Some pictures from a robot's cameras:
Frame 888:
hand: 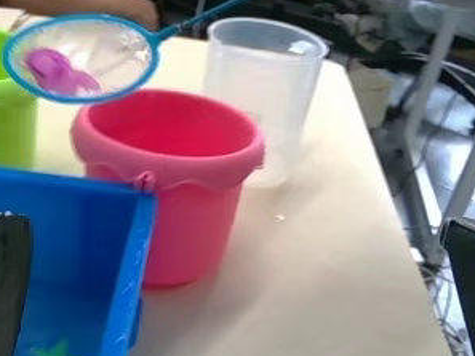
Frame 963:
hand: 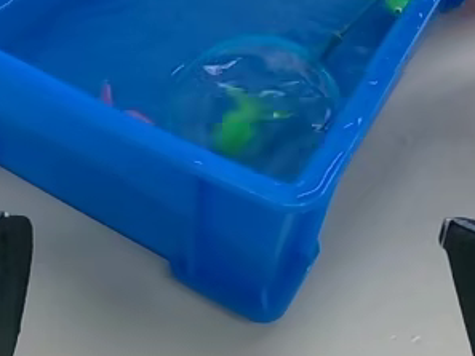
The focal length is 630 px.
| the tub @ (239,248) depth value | 21 cm |
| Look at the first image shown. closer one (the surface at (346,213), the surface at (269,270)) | the surface at (269,270) |
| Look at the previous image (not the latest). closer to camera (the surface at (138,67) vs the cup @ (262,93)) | the surface at (138,67) |
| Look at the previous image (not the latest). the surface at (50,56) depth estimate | 34 cm |
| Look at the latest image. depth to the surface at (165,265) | 25 cm |
